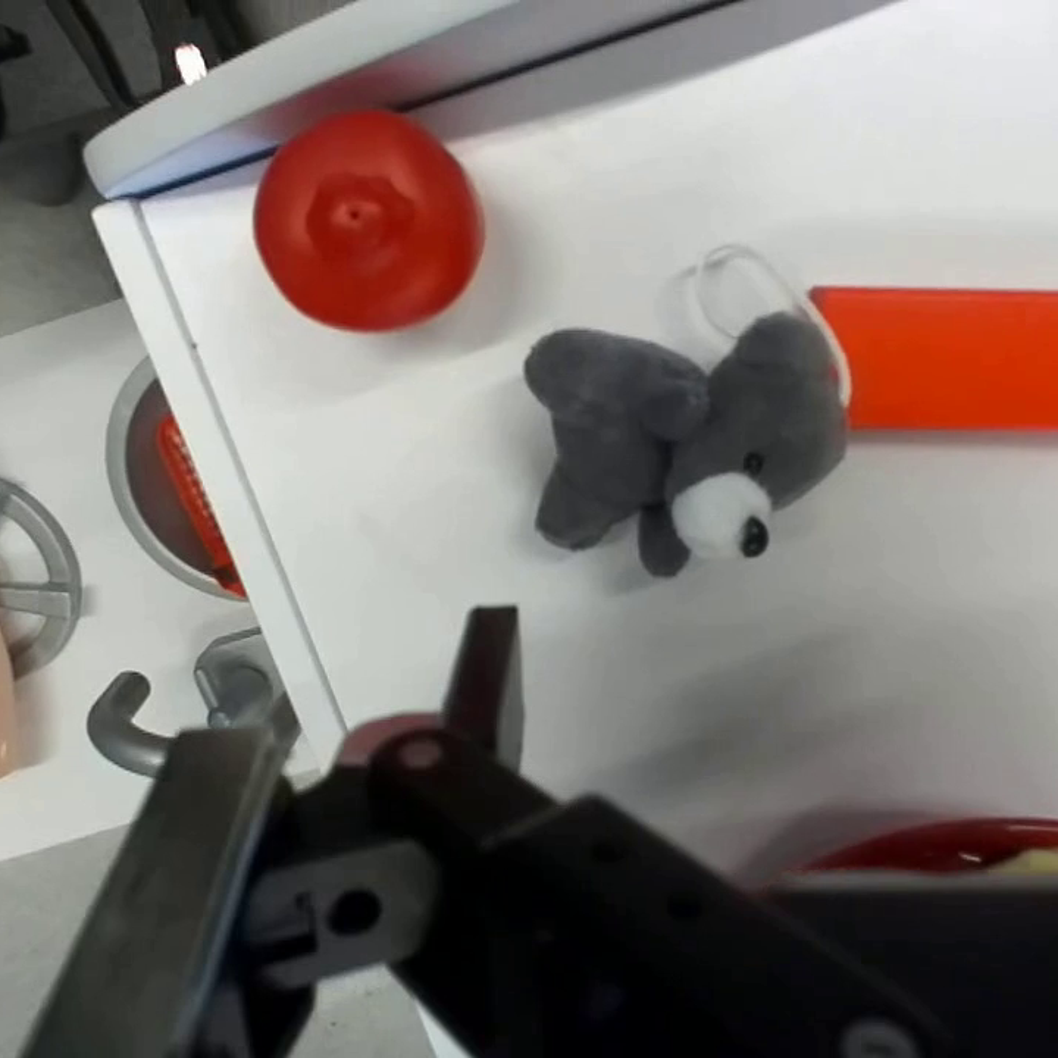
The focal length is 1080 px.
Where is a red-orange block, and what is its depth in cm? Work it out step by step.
Pixel: (1044, 360)
Edges: (1038, 433), (1041, 292)
Size in the image = √((1041 − 1038)² + (433 − 292)²) = 141 px
Real size ≈ 2.9 cm
Distance from the camera = focal length × real size ÷ size in the image = 1080 × 2.9 ÷ 141 = 22.2 cm
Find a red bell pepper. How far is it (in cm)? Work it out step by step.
Pixel: (369, 219)
Edges: (307, 129), (426, 320)
Size in the image = √((426 − 307)² + (320 − 129)²) = 225 px
Real size ≈ 3.8 cm
Distance from the camera = focal length × real size ÷ size in the image = 1080 × 3.8 ÷ 225 = 18.2 cm
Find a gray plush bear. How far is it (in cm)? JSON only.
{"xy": [685, 419], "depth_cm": 20.1}
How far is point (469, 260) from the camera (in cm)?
19.5
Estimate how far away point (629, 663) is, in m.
0.25
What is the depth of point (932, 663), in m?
0.26
